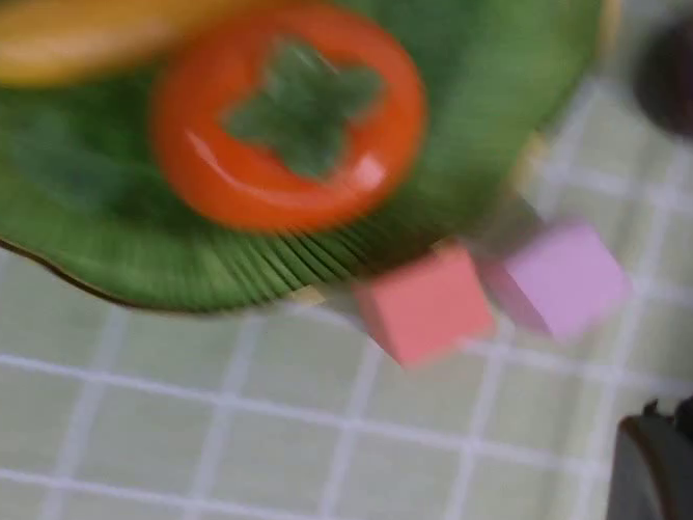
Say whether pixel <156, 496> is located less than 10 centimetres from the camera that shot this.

no

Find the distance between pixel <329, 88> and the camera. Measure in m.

0.251 metres

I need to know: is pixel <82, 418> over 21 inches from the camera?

no

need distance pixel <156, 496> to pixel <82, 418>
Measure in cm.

3.8 centimetres

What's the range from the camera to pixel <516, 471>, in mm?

356 millimetres

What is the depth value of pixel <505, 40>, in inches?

12.9 inches

